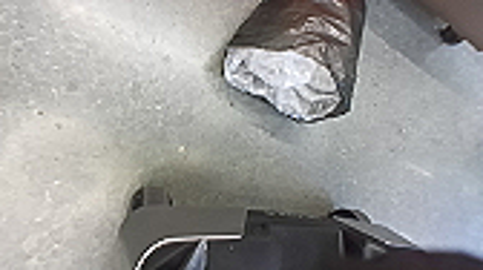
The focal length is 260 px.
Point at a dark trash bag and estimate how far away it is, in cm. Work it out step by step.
Pixel: (309, 33)
Endpoints: (225, 61), (355, 61)
Apparent size = 355 - 225 = 130 px
Actual size ≈ 28.4 cm
Depth = focal length * actual size / apparent size = 260 * 28.4 / 130 = 56.8 cm
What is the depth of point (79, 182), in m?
0.57
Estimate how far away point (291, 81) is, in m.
0.58
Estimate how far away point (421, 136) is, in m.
1.04
